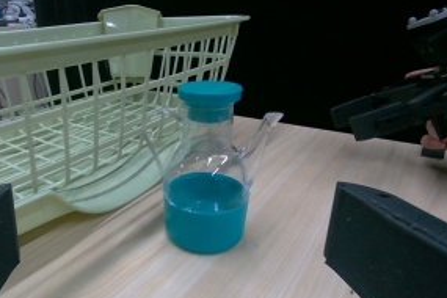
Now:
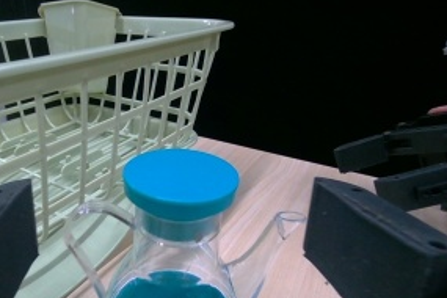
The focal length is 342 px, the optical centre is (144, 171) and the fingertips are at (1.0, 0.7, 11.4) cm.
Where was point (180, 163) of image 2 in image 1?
[209, 85]
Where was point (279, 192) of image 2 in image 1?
[289, 147]
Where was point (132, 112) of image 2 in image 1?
[174, 76]
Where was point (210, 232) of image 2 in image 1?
[226, 119]
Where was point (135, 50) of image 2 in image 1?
[176, 32]
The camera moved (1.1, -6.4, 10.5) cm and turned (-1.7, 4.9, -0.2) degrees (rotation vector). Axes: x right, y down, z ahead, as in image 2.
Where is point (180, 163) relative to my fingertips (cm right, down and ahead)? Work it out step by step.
Match in image 1: (209, 85)
Lens distortion: small
Without the rotation = (209, 85) rotated by (1.7, -4.9, 0.2) degrees = (180, 75)
Shift in y = 75 − 163 = -88 px
Pixels from centre = 75 − 171 = -96 px
Depth = (focal length × move down − pixels from centre × move ahead) ÷ shift = (342 × (-6.4) − (-96) × 10.5) ÷ (-88) = (-2188.8 − (-1008)) ÷ (-88) = -1180.8 ÷ (-88) = 13.4 cm
Right of the camera = (x − centre x) × depth ÷ focal length = (180 − 144) × 13.4 ÷ 342 = 1.4 cm
Down from the camera = (y − centre y) × depth ÷ focal length = (163 − 171) × 13.4 ÷ 342 = -0.3 cm
From the fingertips = (right, down, depth) − fingertips = (1.4, -0.3, 13.4) − (1.0, 0.7, 11.4) = (0.4, -1.0, 2.0) cm
Between the fingers? no
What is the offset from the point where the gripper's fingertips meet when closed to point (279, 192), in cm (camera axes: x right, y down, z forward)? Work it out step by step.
Match in image 1: (289, 147)
Lens distortion: small
Without the rotation = (289, 147) rotated by (1.7, -4.9, 0.2) degrees = (256, 138)
Shift in y = 138 − 192 = -54 px
Pixels from centre = 138 − 171 = -33 px
Depth = (focal length × move down − pixels from centre × move ahead) ÷ shift = (342 × (-6.4) − (-33) × 10.5) ÷ (-54) = (-2188.8 − (-346.5)) ÷ (-54) = -1842.3 ÷ (-54) = 34.1 cm
Right of the camera = (x − centre x) × depth ÷ focal length = (279 − 144) × 34.1 ÷ 342 = 13.5 cm
Down from the camera = (y − centre y) × depth ÷ focal length = (192 − 171) × 34.1 ÷ 342 = 2.1 cm
From the fingertips = (right, down, depth) − fingertips = (13.5, 2.1, 34.1) − (1.0, 0.7, 11.4) = (12.5, 1.4, 22.7) cm
Between the fingers? no
